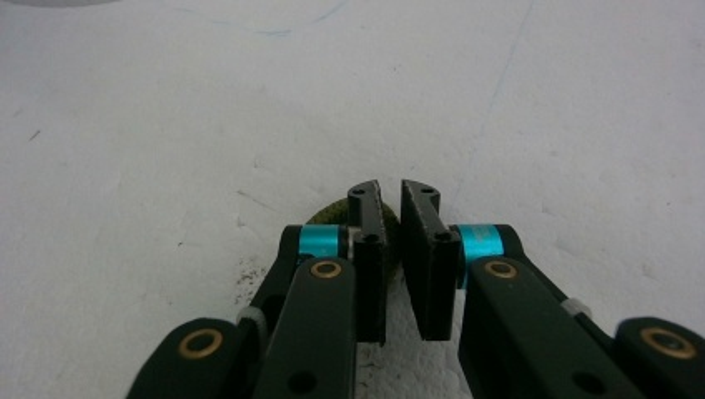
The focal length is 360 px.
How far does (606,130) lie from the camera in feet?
0.407

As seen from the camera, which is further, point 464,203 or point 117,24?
point 117,24

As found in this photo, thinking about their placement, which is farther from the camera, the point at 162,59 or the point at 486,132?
the point at 162,59

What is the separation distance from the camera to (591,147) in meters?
0.122

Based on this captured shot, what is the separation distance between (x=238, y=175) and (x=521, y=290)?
0.094m

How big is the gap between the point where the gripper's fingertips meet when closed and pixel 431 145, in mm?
35

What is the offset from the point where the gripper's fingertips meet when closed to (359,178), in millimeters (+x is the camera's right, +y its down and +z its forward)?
(-6, -15, 8)

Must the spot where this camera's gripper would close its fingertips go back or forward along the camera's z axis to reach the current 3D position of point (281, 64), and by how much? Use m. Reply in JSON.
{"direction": "forward", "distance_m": 0.029}

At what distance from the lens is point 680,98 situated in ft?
0.421

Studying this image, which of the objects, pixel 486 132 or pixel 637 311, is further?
pixel 486 132

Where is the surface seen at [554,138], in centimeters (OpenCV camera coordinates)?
(7.0, -2.1, 12.3)

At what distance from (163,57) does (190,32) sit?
1.6 cm

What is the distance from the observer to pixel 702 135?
0.400ft

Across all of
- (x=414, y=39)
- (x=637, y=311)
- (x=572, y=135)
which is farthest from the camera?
(x=414, y=39)

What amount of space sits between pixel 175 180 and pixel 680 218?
0.163m

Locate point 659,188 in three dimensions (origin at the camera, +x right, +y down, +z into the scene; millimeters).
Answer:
(99, -4, 115)

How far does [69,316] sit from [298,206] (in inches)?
2.95

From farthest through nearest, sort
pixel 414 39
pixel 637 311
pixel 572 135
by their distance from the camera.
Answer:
pixel 414 39 > pixel 572 135 > pixel 637 311

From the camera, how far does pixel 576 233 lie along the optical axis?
0.110 meters

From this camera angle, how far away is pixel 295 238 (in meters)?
0.083

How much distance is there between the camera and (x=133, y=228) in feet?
0.382

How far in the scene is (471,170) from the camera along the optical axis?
12.0 cm

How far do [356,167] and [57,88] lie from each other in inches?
4.89

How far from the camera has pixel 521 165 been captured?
12.0cm

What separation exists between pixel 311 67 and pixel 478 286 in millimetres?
109

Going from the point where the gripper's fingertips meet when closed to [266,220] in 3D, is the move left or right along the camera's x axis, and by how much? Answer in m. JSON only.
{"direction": "left", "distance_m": 0.036}

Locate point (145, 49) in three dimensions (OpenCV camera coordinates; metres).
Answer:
(-0.085, -0.063, 0.148)
